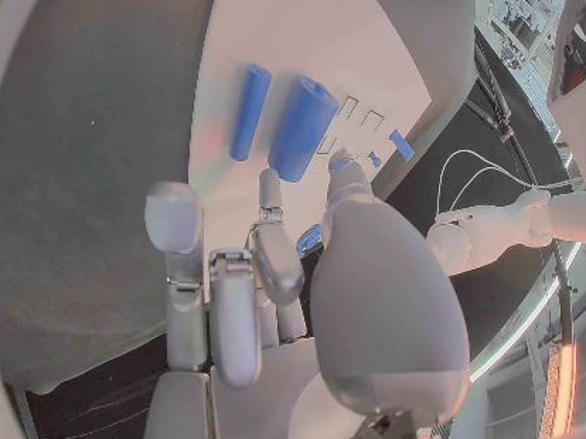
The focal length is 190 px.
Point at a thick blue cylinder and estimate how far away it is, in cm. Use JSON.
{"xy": [309, 109], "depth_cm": 11.1}
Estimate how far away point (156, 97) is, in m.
0.068
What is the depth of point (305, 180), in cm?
22.3
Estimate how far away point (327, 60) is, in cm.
11.5
